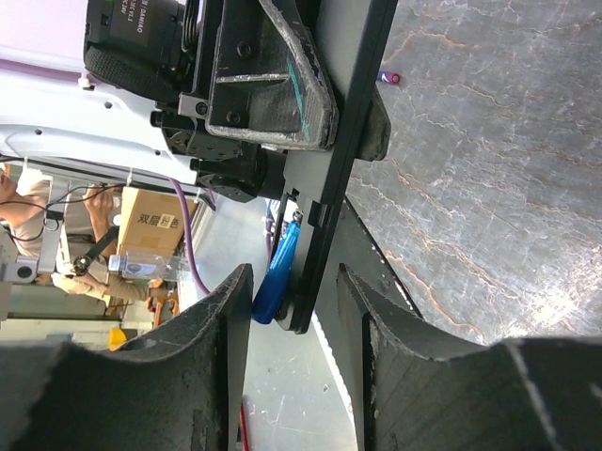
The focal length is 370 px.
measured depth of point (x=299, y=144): 11.9cm.
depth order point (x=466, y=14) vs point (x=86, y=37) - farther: Point (x=466, y=14).
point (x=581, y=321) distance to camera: 21.0cm.
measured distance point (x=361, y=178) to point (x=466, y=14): 17.4cm.
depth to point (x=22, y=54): 28.0cm.
